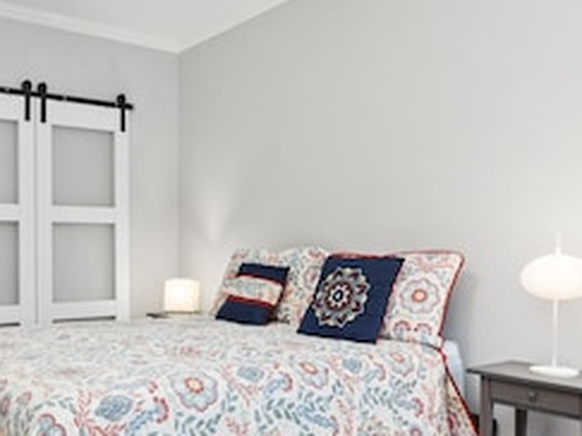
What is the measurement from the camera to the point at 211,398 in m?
1.83

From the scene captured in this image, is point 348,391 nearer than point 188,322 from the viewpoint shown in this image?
Yes

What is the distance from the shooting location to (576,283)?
243cm

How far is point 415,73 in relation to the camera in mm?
3223

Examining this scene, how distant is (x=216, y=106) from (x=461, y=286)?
2137 millimetres

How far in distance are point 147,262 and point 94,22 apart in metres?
1.72

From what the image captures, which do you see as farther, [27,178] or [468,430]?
[27,178]

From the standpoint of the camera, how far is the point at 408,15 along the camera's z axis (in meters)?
3.26

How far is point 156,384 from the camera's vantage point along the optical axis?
174cm

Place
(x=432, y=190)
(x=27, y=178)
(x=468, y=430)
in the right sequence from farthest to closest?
1. (x=27, y=178)
2. (x=432, y=190)
3. (x=468, y=430)

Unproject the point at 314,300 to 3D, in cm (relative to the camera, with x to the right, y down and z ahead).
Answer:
(8, 38, 293)

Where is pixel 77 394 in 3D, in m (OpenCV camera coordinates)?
(-0.59, 0.48, 1.58)

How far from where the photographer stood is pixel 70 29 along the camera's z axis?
404cm

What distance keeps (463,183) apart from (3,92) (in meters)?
2.71

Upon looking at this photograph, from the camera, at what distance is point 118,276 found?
13.8 feet

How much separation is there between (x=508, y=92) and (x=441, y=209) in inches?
22.0

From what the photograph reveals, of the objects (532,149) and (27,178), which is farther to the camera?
(27,178)

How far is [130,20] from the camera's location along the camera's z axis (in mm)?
4134

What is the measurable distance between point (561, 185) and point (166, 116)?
9.10 feet

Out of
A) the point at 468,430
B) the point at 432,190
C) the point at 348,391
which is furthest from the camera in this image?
the point at 432,190

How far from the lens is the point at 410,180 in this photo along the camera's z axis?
10.5 feet

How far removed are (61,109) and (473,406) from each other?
2973 mm

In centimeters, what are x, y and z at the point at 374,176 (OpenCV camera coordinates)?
(38, -20, 336)
